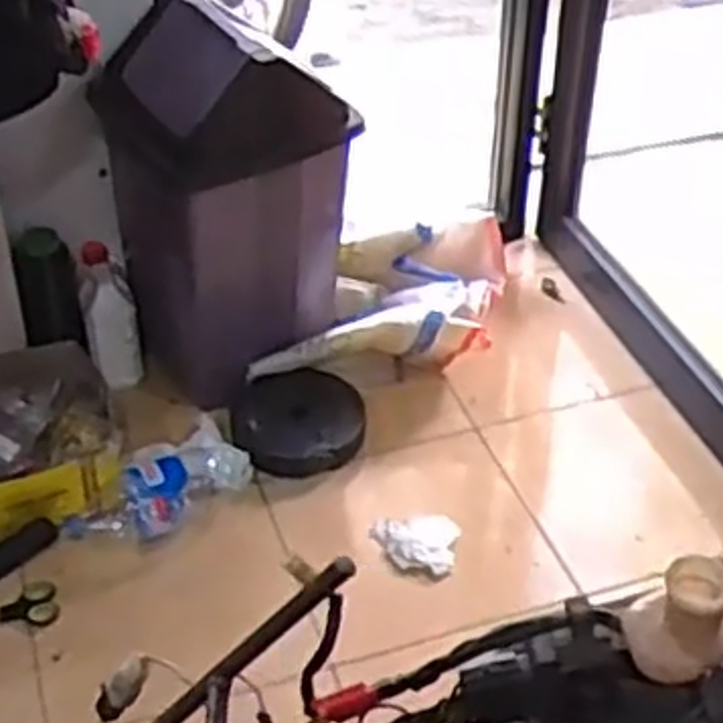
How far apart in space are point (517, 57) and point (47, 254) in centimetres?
79.3

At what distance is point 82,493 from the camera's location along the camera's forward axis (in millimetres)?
1480

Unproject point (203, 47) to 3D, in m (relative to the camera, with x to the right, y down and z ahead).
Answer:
(-0.186, -0.370, 1.386)

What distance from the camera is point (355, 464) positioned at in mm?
1641

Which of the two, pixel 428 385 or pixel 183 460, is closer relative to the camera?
pixel 183 460

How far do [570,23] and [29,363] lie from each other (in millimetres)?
918

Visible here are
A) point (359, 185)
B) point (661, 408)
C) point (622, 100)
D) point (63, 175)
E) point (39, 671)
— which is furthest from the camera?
point (622, 100)

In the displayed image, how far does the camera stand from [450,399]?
171.0 centimetres

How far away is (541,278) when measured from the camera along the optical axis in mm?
1996

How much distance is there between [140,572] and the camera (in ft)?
4.840

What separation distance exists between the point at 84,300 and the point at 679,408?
85.9 centimetres

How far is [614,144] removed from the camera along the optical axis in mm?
2444

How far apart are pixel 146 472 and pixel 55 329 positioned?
317 millimetres

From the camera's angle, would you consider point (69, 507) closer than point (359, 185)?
Yes

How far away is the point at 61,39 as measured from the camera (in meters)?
1.220

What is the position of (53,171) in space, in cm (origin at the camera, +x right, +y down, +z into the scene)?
(-40.6, -25.1, 155.9)

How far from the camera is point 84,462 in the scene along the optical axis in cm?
147.4

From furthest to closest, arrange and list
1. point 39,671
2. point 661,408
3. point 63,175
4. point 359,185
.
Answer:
1. point 359,185
2. point 661,408
3. point 63,175
4. point 39,671

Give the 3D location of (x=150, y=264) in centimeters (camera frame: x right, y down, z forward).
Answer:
(-30.1, -13.9, 169.2)

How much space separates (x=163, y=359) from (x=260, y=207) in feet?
1.330

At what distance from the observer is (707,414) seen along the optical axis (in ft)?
5.526

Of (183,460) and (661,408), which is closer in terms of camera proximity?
(183,460)

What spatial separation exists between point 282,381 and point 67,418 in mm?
303
